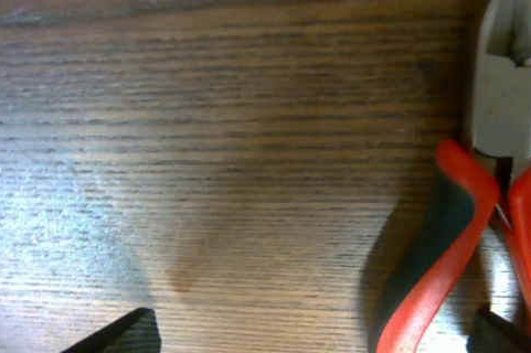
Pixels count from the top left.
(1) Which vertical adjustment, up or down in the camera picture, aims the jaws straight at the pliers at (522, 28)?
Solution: up
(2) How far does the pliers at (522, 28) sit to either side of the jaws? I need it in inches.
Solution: right: 1.2 inches
